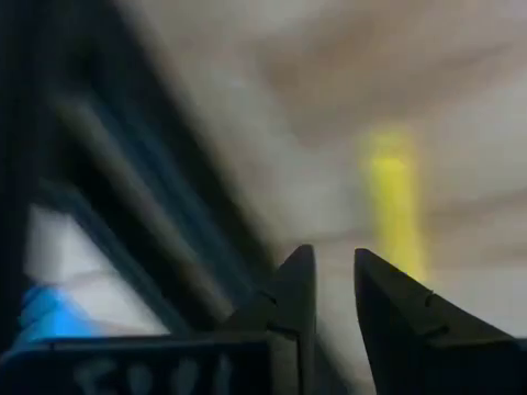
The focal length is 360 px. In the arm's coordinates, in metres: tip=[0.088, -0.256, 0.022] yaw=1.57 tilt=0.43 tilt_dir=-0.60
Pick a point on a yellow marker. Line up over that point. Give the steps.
Yellow marker: pixel (392, 209)
Spot straight below the gripper: (349, 214)
Gap right in the image ≈ 0.014 m
Gap up in the image ≈ 0.007 m
Image right, in the arm's axes = (cos(yaw), sin(yaw)) = (cos(1.57), sin(1.57)) = (0.001, 1.000)
Image up, in the arm's axes = (-sin(yaw), cos(yaw)) = (-1.000, 0.001)
Move = gap right × image right + gap up × image up = 0.014 × (0.001, 1.000) + 0.007 × (-1.000, 0.001) = (-0.007, 0.014) m
New position = tip + move = (0.088, -0.256) + (-0.007, 0.014) = (0.081, -0.242) m
Length of the move = √((-0.007)² + 0.014²) = 0.016 m
Lined up already (within 0.02 m)? 0.016 < 0.02, so yes
